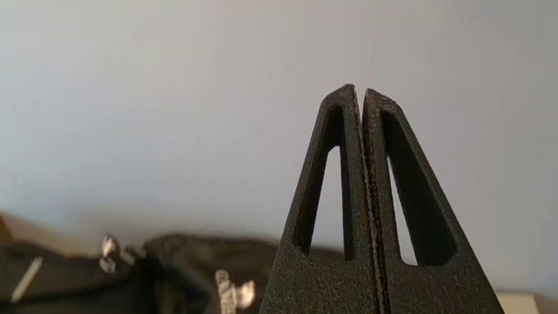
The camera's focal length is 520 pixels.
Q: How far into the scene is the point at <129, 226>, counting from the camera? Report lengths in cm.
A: roughly 87.5 centimetres
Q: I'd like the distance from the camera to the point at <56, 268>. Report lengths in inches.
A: roughly 28.4 inches
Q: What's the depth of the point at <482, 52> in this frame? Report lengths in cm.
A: roughly 59.6 centimetres
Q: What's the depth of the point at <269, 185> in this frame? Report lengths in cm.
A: roughly 78.1 centimetres
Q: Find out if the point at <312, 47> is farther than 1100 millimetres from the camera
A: no
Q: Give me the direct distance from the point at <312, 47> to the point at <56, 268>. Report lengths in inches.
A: roughly 17.6 inches
